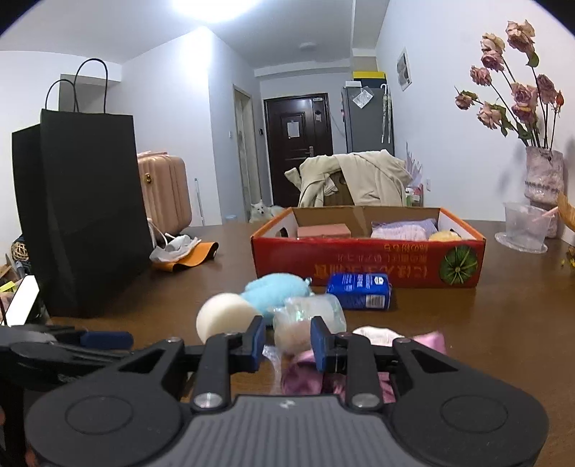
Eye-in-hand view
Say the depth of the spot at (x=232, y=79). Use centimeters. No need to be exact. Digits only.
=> 300
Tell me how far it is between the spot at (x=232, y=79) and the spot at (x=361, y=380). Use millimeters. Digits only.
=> 3931
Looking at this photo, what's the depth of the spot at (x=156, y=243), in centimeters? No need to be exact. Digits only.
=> 66
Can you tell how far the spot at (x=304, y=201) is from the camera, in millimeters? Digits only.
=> 1197
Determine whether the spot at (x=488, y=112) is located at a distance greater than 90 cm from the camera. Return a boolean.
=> false
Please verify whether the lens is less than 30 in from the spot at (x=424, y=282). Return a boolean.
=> true
